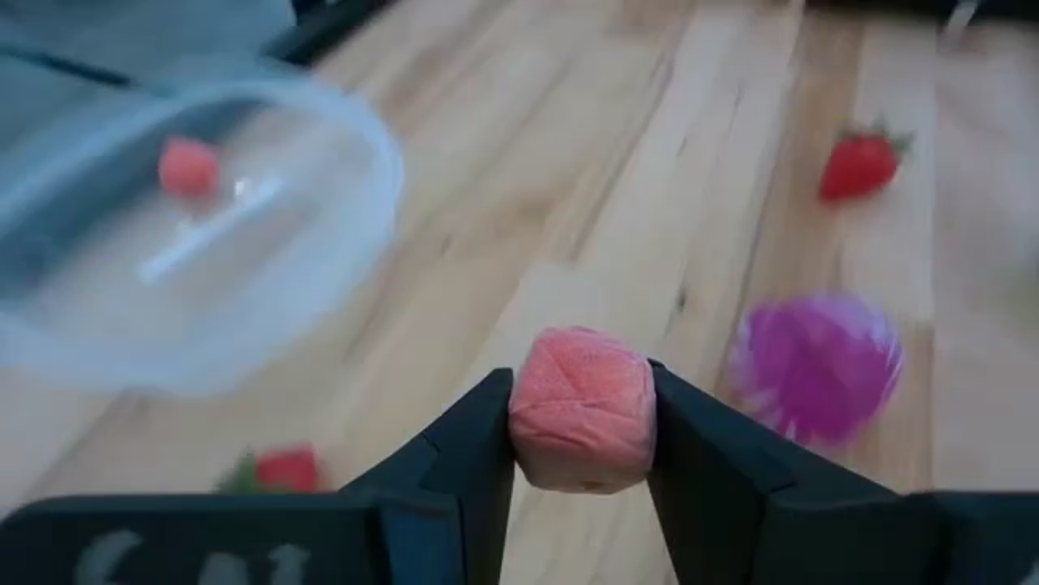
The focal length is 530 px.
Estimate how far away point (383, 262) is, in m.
0.26
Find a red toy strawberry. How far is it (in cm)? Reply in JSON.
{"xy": [867, 153], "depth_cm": 26.0}
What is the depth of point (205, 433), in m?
0.21
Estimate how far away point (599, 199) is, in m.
0.28
